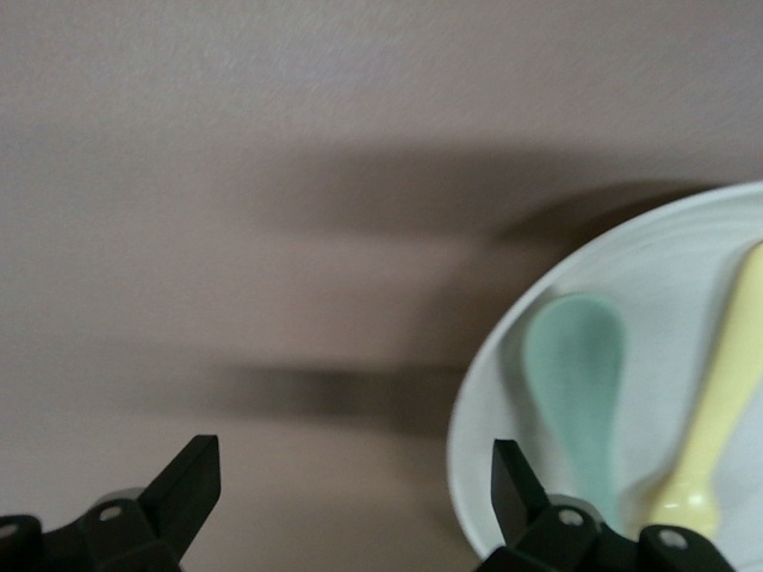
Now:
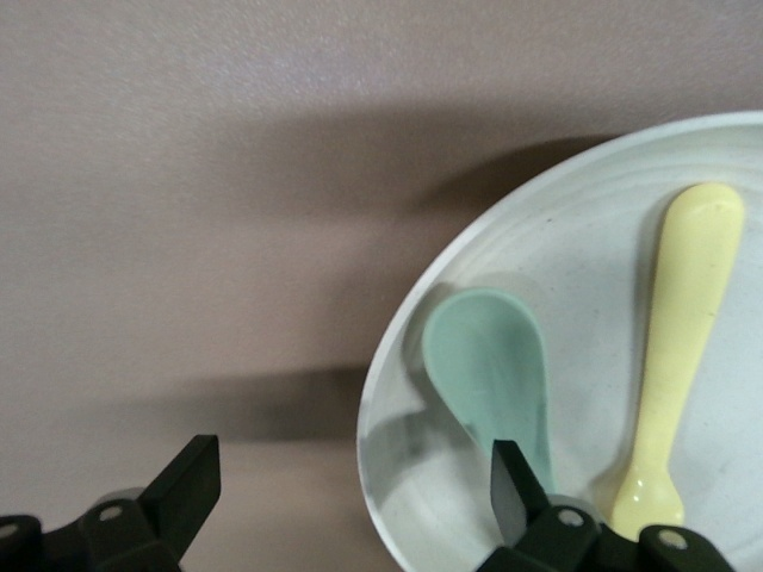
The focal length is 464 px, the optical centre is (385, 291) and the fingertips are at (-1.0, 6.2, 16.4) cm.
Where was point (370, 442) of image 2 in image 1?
[463, 430]
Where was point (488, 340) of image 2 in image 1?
[577, 342]
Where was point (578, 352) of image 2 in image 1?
[648, 364]
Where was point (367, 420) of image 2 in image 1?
[464, 409]
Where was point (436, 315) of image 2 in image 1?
[541, 313]
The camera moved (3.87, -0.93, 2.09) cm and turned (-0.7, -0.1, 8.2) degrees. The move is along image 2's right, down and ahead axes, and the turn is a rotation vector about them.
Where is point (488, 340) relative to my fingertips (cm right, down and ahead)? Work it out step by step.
Same point in image 1: (577, 342)
Lens distortion: small
Without the rotation = (577, 342) rotated by (0.7, 0.1, -8.2) degrees = (583, 308)
Parallax in x = 583 − 488 = 95 px
Pixels from centre = 583 − 385 = 198 px
Depth = (focal length × move right − pixels from centre × move ahead) ÷ parallax = (464 × 3.87 − 198 × 2.09) ÷ 95 = (1795.68 − 413.82) ÷ 95 = 1381.86 ÷ 95 = 14.5 cm
Right of the camera = (x − centre x) × depth ÷ focal length = (488 − 385) × 14.5 ÷ 464 = 3.2 cm
Down from the camera = (y − centre y) × depth ÷ focal length = (340 − 291) × 14.5 ÷ 464 = 1.5 cm
From the fingertips = (right, down, depth) − fingertips = (3.2, 1.5, 14.5) − (-1.0, 6.2, 16.4) = (4.2, -4.7, -1.9) cm
Between the fingers? no
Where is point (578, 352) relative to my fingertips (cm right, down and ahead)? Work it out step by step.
Same point in image 1: (648, 364)
Lens distortion: small
Without the rotation = (648, 364) rotated by (0.7, 0.1, -8.2) degrees = (656, 320)
Parallax in x = 656 − 578 = 78 px
Pixels from centre = 656 − 385 = 271 px
Depth = (focal length × move right − pixels from centre × move ahead) ÷ parallax = (464 × 3.87 − 271 × 2.09) ÷ 78 = (1795.68 − 566.39) ÷ 78 = 1229.29 ÷ 78 = 15.8 cm
Right of the camera = (x − centre x) × depth ÷ focal length = (578 − 385) × 15.8 ÷ 464 = 6.6 cm
Down from the camera = (y − centre y) × depth ÷ focal length = (352 − 291) × 15.8 ÷ 464 = 2.1 cm
From the fingertips = (right, down, depth) − fingertips = (6.6, 2.1, 15.8) − (-1.0, 6.2, 16.4) = (7.6, -4.1, -0.6) cm
Between the fingers? no
